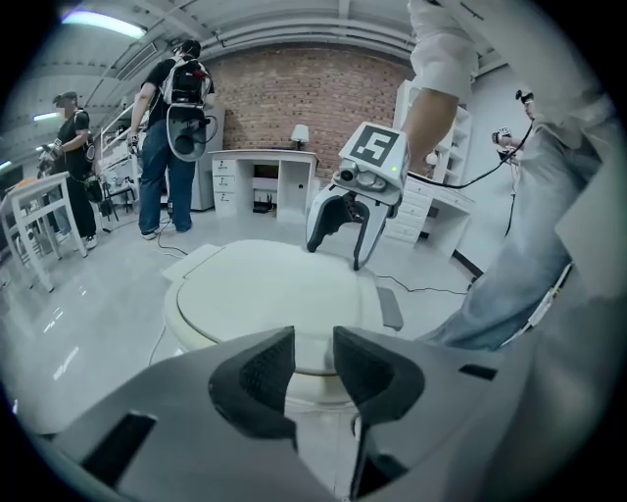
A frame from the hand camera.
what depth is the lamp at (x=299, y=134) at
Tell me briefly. The camera is separated from the lamp at (x=299, y=134) by 56.9 in.
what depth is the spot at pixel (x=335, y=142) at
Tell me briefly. The camera is separated from the spot at pixel (x=335, y=142) by 64.3 in.
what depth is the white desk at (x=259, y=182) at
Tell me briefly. The camera is separated from the white desk at (x=259, y=182) by 73.4 in.
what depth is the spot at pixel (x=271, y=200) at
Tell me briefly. The camera is separated from the spot at pixel (x=271, y=200) by 79.9 in.
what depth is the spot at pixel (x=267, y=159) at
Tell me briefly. The camera is separated from the spot at pixel (x=267, y=159) by 52.0 in.
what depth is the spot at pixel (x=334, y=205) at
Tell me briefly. The camera is separated from the spot at pixel (x=334, y=205) by 9.3 in.
